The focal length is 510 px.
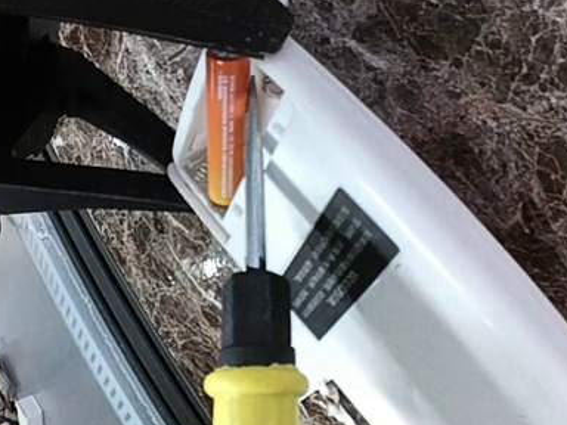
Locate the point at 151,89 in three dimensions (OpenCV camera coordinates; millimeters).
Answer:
(-64, -60, 235)

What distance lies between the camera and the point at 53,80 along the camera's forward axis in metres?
0.148

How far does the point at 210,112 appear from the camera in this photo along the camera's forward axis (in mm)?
117

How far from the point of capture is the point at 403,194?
0.290ft

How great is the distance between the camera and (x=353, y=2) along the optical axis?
0.152m

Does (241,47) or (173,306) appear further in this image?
(173,306)

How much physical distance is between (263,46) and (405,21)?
0.215 ft

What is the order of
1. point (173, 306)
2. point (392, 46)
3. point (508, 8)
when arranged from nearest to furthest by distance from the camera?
1. point (508, 8)
2. point (392, 46)
3. point (173, 306)

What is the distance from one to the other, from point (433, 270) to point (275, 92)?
4.9cm

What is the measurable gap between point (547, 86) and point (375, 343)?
0.266 feet

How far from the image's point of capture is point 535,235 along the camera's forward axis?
13.1cm

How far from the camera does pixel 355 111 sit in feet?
0.314

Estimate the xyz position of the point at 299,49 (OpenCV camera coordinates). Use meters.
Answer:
(0.003, -0.034, 0.103)

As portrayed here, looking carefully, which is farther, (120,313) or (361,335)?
(120,313)

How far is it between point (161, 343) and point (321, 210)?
0.216 meters

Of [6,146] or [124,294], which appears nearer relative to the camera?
[6,146]

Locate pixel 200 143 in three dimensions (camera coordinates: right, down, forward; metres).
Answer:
(-0.022, -0.018, 0.133)

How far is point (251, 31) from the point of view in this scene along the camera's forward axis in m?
0.095

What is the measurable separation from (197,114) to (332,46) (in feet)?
0.197

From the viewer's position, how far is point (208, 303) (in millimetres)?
243

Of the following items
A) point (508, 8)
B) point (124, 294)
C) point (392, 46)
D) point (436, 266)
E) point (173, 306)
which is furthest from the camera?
point (124, 294)

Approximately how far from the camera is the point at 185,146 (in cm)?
13.4

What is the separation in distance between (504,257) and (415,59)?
7.9cm
